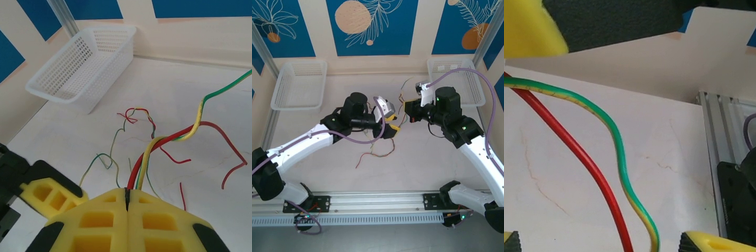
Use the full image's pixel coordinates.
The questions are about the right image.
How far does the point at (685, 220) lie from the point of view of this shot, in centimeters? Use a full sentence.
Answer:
The distance between the lens and the point at (685, 220) is 43 cm.
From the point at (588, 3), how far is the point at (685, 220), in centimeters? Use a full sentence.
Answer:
The actual distance between the point at (588, 3) and the point at (685, 220) is close to 41 cm.
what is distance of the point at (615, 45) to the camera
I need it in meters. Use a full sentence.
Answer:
The depth of the point at (615, 45) is 0.62 m.
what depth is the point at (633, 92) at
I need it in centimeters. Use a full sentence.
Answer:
The point at (633, 92) has a depth from the camera of 63 cm.
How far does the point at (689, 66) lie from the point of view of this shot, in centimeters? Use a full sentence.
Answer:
From where the picture was taken, the point at (689, 66) is about 64 cm away.
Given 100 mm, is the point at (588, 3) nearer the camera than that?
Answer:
Yes
